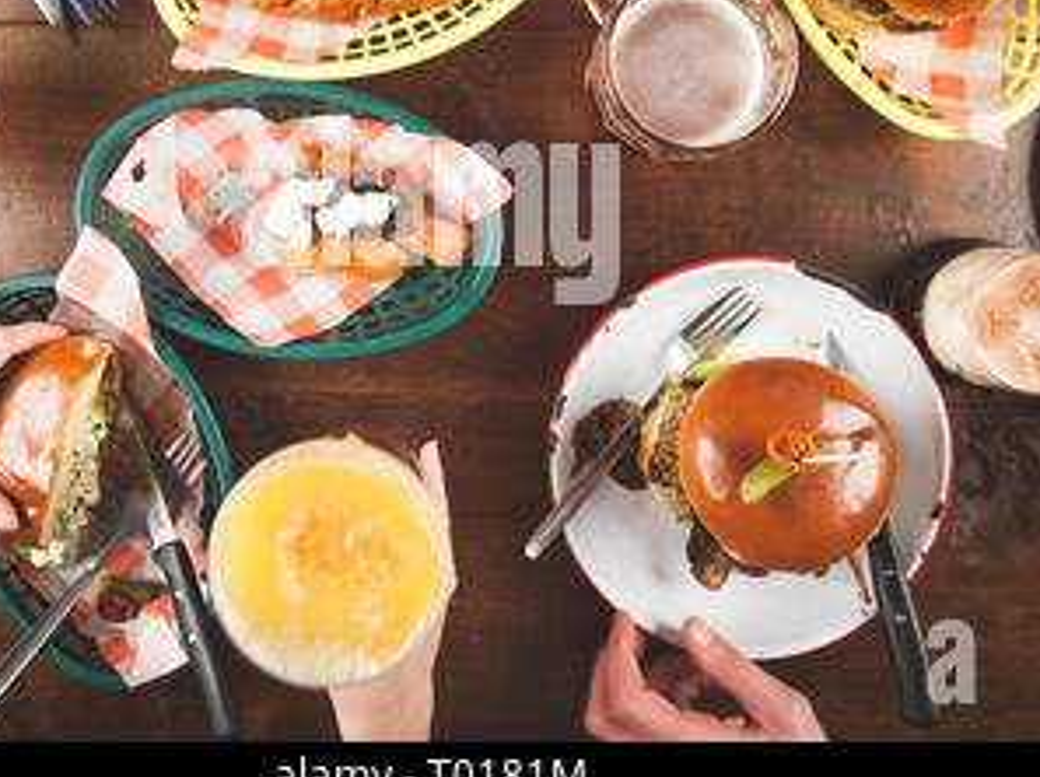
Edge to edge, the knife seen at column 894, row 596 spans 1.6 centimetres.
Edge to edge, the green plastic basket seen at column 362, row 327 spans 16.1 centimetres.
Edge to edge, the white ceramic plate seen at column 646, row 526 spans 21.7 centimetres.
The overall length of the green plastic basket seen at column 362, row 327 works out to 23.8 centimetres.
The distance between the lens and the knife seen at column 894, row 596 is 54.9 centimetres.
